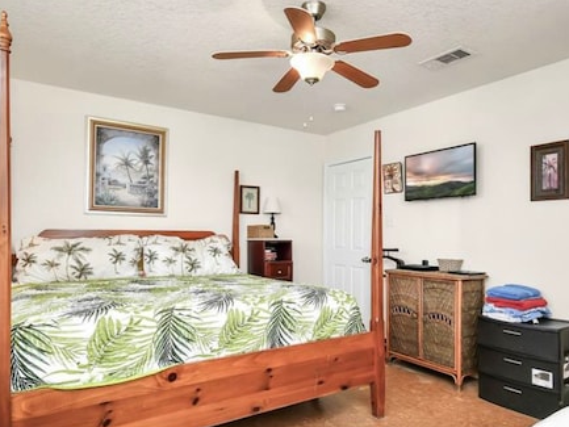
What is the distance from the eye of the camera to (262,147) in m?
4.92

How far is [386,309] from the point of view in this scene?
4.05 meters

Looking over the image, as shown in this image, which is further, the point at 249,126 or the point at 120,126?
the point at 249,126

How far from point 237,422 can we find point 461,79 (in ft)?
9.88

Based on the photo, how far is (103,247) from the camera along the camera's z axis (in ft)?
11.5

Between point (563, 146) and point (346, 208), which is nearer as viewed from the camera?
point (563, 146)

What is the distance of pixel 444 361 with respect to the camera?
3.27 meters

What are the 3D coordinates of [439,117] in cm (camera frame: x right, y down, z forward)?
(142, -88, 390)

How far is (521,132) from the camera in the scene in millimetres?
3258

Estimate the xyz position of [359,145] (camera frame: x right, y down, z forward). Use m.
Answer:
(0.85, -0.77, 4.84)

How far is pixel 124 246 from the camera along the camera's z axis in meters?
3.59

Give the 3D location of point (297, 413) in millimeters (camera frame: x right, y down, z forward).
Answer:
(87, 1297, 2756)

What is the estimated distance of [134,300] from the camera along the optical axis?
219 centimetres

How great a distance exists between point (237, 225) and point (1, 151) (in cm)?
300

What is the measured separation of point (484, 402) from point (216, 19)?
3036 mm

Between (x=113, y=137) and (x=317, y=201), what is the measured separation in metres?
2.39

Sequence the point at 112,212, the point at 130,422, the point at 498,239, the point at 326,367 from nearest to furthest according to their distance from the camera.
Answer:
the point at 130,422 < the point at 326,367 < the point at 498,239 < the point at 112,212

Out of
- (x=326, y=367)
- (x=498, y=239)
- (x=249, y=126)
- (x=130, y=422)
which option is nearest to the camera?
(x=130, y=422)

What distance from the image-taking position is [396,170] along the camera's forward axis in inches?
171

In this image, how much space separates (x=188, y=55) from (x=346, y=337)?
2176 millimetres

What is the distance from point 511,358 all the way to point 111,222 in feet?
11.4

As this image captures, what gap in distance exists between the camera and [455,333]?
10.5ft

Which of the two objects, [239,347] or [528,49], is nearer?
[239,347]
